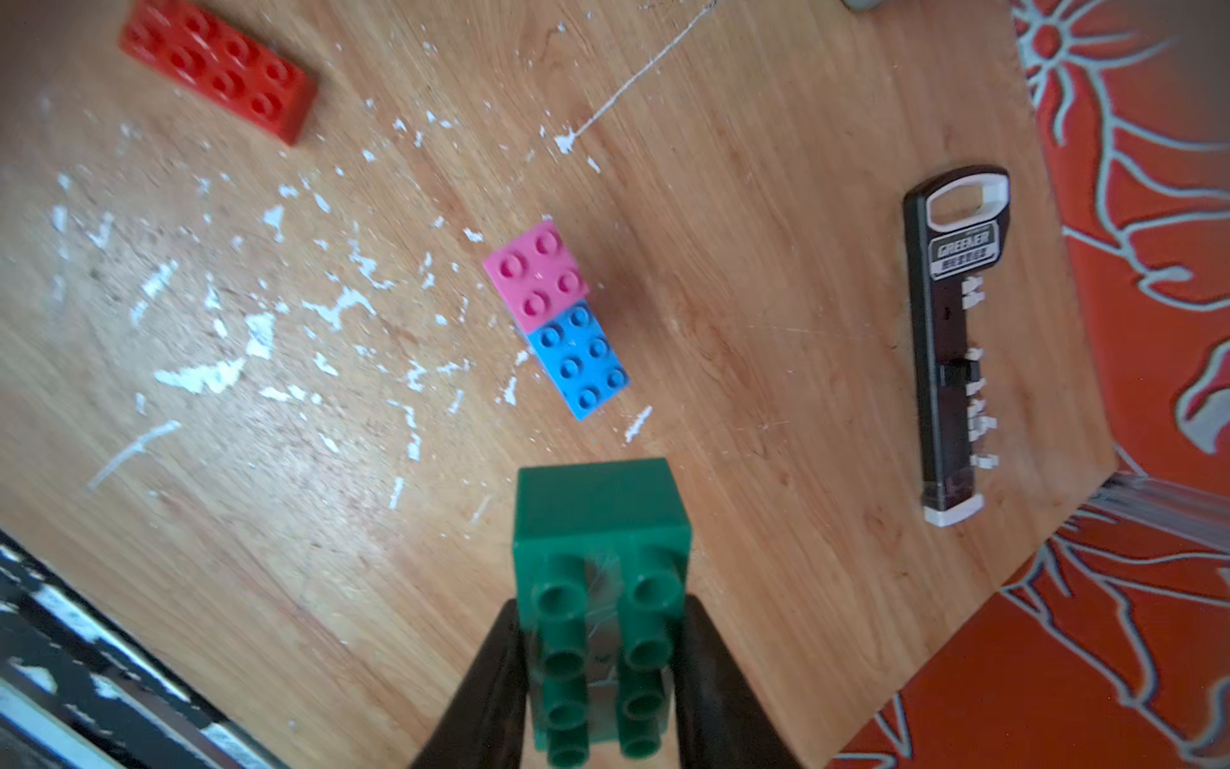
Q: In the real world, how wide is the multicoloured stacked-brick assembly seen at (540, 284)? Tell me briefly.
A: roughly 1.2 inches
Q: Quick one: the green lego brick seen at (599, 530) or the blue block seen at (570, 343), which is farther out from the camera? Tell me briefly.
A: Looks like the blue block.
Q: How long is the multicoloured stacked-brick assembly seen at (540, 284) in reality? Tell me briefly.
A: Around 3.1 inches long.
Q: I'd like to know the distance between the green lego brick seen at (599, 530) and the multicoloured stacked-brick assembly seen at (540, 284). Tell me briefly.
A: Estimated: 4.5 inches.
